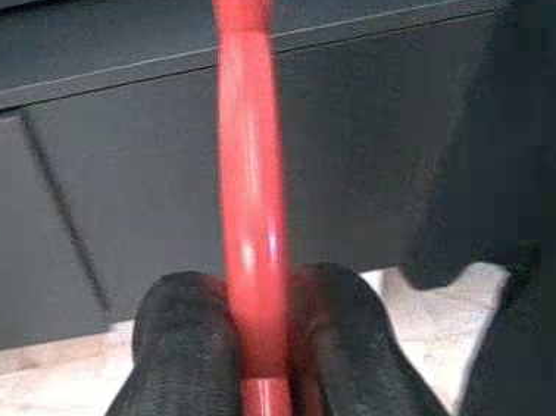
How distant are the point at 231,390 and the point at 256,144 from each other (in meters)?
0.037

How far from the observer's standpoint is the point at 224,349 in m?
0.072

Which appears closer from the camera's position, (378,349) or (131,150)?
(378,349)

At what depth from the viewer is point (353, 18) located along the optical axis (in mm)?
549

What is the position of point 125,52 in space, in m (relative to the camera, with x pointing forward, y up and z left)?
(0.540, 0.138, 0.137)

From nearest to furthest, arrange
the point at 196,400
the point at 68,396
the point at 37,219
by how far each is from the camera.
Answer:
the point at 196,400 → the point at 37,219 → the point at 68,396

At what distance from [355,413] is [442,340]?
0.958m

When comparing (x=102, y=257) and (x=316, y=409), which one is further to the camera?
(x=102, y=257)

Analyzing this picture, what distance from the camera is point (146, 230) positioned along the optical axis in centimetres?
64.8

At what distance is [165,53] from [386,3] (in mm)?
200

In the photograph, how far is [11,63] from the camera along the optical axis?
0.549 metres

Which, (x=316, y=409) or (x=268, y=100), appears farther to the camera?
(x=268, y=100)

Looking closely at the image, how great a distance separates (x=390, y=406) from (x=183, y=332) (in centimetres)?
2.6

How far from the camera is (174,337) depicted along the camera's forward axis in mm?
72

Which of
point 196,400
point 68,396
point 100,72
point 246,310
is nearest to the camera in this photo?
point 196,400

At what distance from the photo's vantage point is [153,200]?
0.623 meters

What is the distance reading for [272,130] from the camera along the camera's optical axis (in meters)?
0.089

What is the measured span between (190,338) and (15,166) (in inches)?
21.49

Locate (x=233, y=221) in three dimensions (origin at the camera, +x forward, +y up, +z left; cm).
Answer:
(8.7, -0.2, 0.7)

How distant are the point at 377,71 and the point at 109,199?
0.951 ft

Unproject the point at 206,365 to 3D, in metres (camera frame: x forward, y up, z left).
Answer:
(0.067, -0.018, 0.008)

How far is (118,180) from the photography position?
59.7 cm

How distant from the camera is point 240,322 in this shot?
82mm
